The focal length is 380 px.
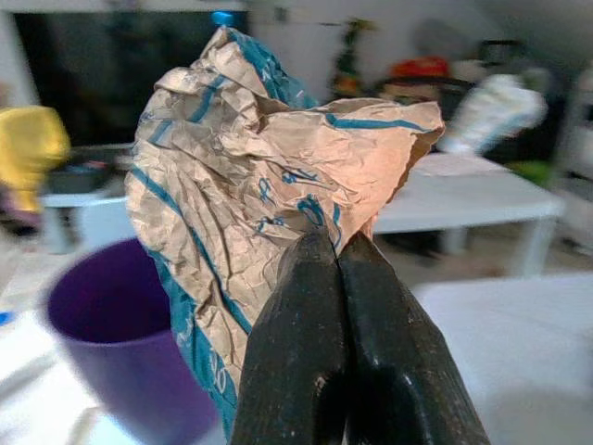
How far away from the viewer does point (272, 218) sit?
0.112 metres

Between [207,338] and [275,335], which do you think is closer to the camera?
[275,335]

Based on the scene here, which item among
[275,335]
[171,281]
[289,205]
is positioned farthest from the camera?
[171,281]

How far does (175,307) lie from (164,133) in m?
0.066

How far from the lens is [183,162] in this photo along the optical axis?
0.135 metres

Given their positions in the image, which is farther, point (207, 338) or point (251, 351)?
point (207, 338)

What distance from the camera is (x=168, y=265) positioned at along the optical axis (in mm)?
127

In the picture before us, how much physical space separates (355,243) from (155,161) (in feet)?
0.304

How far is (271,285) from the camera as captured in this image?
10.8 centimetres

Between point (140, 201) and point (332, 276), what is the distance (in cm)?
9.7

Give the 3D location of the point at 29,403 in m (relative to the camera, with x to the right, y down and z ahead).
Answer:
(-0.716, 0.501, 1.010)

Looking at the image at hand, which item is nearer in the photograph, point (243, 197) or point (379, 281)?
point (379, 281)

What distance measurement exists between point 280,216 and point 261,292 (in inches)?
0.89

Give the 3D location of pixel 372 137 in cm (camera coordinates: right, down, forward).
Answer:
(2.0, -2.1, 10.1)

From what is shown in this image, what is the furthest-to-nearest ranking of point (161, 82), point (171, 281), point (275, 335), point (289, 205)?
point (161, 82)
point (171, 281)
point (289, 205)
point (275, 335)

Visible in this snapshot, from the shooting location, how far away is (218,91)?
0.447ft

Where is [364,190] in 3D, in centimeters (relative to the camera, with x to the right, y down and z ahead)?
(1.7, -0.7, 9.5)

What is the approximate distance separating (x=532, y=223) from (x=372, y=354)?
1.247m

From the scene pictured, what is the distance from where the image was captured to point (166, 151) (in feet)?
0.460

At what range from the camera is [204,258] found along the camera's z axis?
12.0 centimetres

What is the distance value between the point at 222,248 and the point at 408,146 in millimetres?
62

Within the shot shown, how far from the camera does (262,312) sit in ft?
0.216

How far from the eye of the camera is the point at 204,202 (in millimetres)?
126
